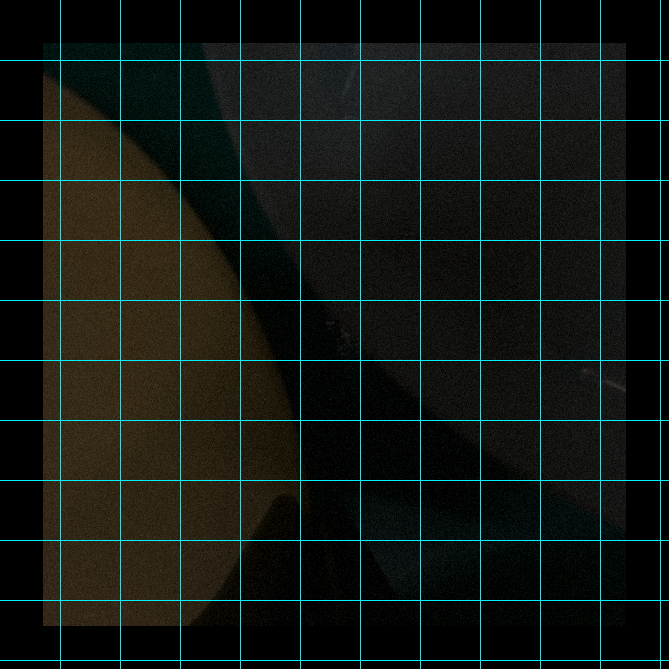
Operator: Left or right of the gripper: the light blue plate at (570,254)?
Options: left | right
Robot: right
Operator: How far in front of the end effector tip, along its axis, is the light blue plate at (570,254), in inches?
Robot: 0.4 in.
